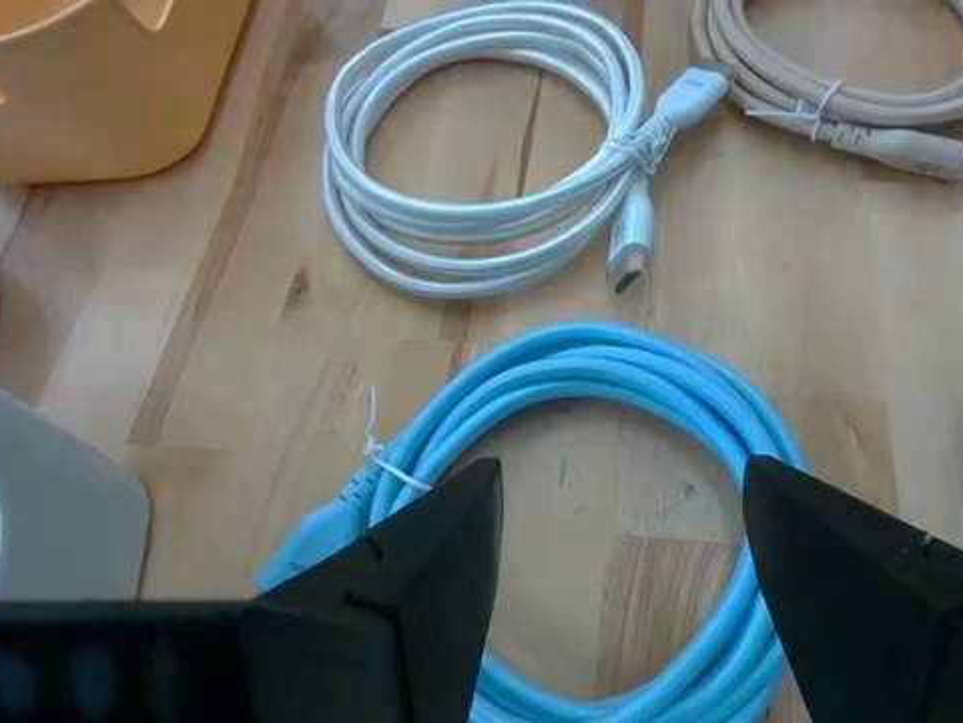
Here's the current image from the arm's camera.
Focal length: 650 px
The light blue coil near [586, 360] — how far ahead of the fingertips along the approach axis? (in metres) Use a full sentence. In the gripper's forward direction, the gap from the tips to the light blue coil near [586, 360] measures 0.100 metres.
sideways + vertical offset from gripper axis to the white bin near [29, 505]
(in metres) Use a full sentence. The alignment correction needed for the white bin near [29, 505] in the end effector's frame is 0.149 metres left and 0.035 metres down.
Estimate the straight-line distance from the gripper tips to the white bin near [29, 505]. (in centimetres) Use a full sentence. Right now, the white bin near [29, 505] is 16.0 centimetres from the gripper tips.
